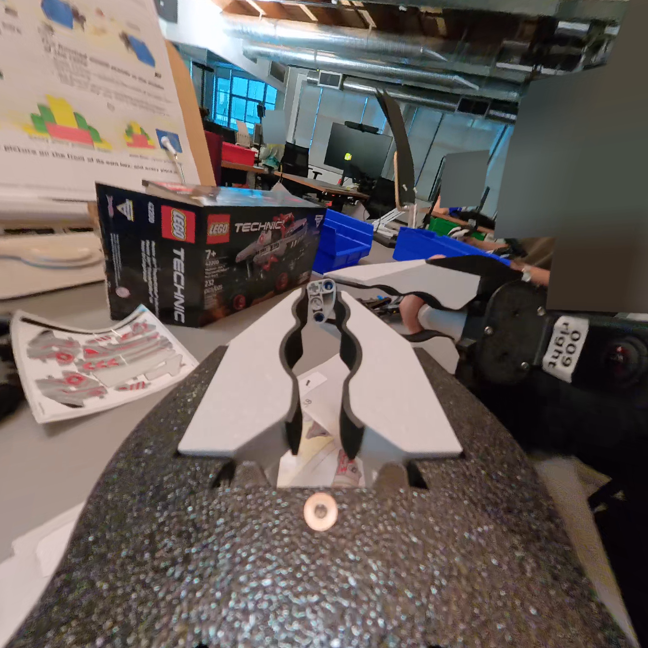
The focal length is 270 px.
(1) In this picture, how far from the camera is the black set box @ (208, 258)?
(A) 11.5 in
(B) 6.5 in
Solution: (A) 11.5 in
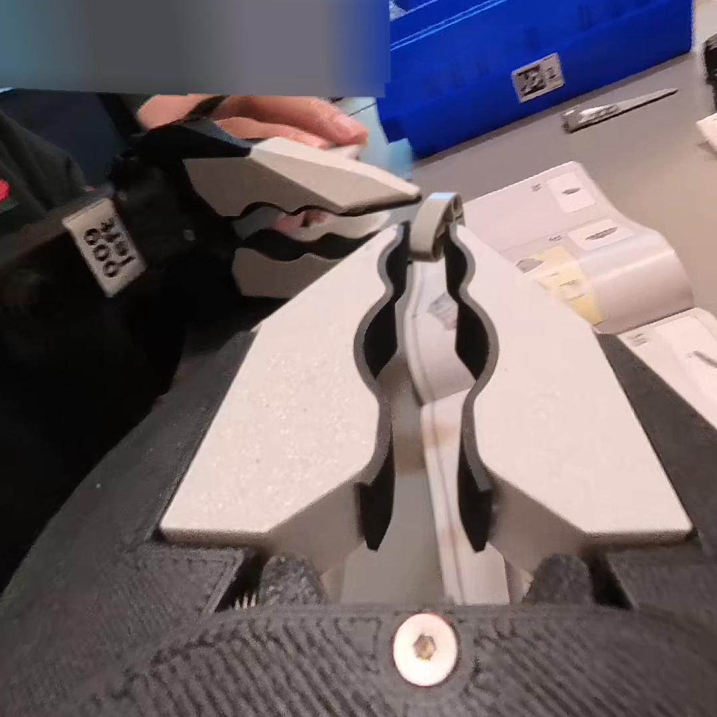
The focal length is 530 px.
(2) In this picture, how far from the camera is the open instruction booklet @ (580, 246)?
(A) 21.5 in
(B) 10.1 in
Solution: (B) 10.1 in
